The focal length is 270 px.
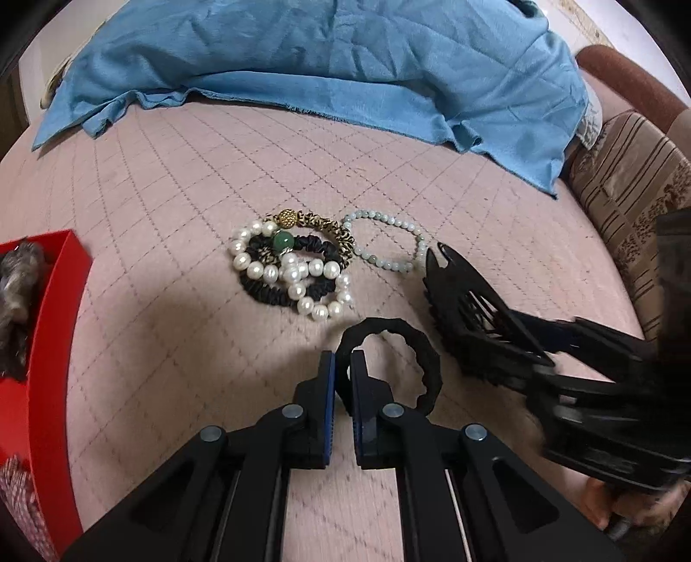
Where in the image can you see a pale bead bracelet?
[389, 242]

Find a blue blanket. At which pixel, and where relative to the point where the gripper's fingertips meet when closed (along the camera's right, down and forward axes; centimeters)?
(346, 69), offset (0.4, -32.9, 13.5)

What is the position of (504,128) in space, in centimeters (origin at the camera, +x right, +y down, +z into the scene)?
(28.3, -28.3, 33.9)

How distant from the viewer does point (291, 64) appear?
0.830 ft

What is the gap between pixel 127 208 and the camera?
0.153 meters

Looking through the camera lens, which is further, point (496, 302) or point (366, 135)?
point (366, 135)

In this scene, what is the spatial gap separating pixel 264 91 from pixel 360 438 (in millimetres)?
378

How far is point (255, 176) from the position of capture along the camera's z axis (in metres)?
0.196

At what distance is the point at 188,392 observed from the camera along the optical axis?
0.368ft

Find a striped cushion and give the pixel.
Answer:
[631, 195]

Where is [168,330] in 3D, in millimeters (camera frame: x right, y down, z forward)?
(-98, 22, 124)

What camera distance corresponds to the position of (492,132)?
0.344m

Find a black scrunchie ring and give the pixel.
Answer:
(426,363)

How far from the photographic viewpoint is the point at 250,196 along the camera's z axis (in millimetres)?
183

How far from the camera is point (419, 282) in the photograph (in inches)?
7.13

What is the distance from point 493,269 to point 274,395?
0.202 m

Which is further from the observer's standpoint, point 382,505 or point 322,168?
point 322,168

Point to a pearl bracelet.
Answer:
[298, 277]

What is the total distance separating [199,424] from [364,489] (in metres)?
0.090

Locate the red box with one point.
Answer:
(52, 346)

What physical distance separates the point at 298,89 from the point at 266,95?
0.138 ft

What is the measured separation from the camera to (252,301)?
0.146 m

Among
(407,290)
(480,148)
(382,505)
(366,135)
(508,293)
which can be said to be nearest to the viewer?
(382,505)
